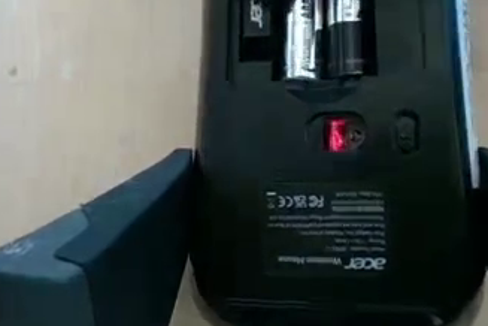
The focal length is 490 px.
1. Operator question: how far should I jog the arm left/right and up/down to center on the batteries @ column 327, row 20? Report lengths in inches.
0.1 in left, 1.3 in up
